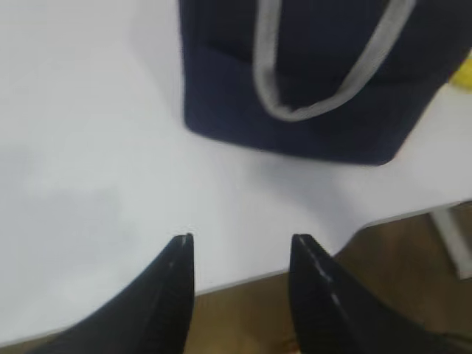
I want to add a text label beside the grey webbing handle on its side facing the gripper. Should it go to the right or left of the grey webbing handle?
left
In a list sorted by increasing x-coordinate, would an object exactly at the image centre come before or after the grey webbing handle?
before
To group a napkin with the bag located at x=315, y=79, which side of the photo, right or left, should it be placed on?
right
